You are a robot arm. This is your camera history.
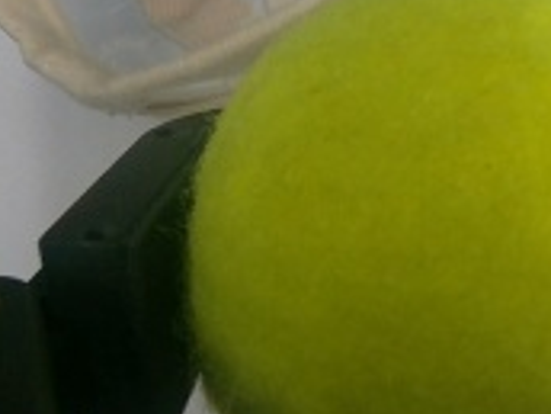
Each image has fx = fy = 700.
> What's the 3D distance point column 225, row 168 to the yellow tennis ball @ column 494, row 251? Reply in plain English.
Close to 3.2 cm.
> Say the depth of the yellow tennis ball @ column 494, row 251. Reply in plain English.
It's roughly 6.0 cm from the lens.
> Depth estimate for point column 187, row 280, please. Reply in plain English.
I'd say 8.3 cm.
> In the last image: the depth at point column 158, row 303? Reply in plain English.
Approximately 8.1 cm.
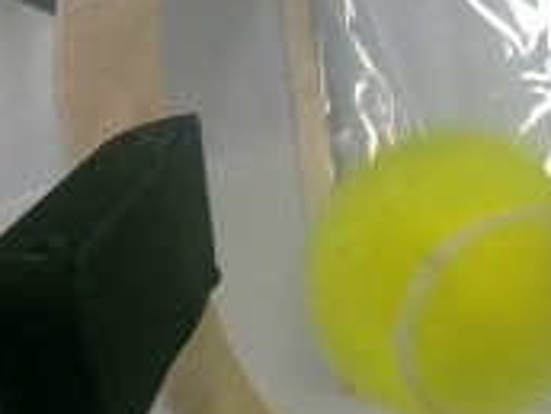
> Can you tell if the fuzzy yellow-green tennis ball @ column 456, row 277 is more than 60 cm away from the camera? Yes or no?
No
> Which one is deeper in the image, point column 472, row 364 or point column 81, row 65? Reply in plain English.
Farther: point column 472, row 364
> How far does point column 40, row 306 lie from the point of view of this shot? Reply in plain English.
Maybe 7.4 cm.
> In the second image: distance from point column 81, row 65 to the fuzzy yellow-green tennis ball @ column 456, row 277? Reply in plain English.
It's about 14.9 cm.
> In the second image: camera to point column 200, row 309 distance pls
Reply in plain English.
About 10.2 cm.
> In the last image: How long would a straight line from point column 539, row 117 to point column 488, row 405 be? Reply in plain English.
Straight line: 10.8 cm.
